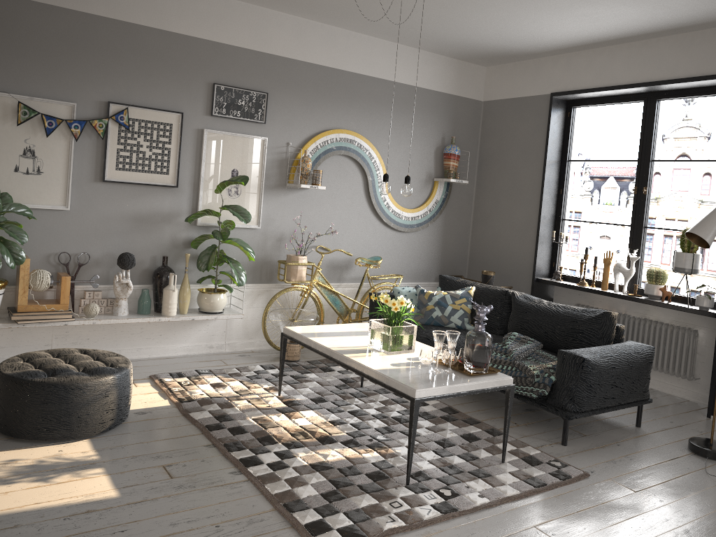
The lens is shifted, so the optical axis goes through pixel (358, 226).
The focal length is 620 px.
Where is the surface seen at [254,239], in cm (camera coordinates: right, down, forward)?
(-91, 12, 547)

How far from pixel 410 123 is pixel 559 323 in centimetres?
268

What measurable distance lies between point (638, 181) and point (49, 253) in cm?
491

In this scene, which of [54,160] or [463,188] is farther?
[463,188]

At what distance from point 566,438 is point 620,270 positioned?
83.2 inches

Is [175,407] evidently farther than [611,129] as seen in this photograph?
No

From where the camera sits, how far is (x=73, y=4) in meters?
4.51

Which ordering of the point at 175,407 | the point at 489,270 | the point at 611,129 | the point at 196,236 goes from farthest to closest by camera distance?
the point at 611,129
the point at 489,270
the point at 196,236
the point at 175,407

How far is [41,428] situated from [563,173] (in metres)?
5.00

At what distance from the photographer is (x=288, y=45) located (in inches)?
216

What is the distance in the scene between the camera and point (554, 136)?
611 centimetres

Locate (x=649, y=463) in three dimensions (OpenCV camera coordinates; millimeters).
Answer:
(1748, 1423, 3714)

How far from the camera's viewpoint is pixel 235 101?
5.24 metres

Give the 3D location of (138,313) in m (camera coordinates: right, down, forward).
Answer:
(-1.70, 0.68, 4.79)

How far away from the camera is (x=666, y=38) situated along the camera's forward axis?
5.16 meters

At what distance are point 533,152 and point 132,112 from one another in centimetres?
382

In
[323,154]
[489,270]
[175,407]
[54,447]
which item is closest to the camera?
[54,447]

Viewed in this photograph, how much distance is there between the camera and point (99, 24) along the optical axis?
4.62 m

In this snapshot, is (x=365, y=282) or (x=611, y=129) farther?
(x=611, y=129)

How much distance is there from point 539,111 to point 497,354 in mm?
2880

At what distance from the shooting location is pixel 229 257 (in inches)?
200

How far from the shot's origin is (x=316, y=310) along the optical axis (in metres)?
5.66

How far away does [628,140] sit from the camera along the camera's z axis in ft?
128
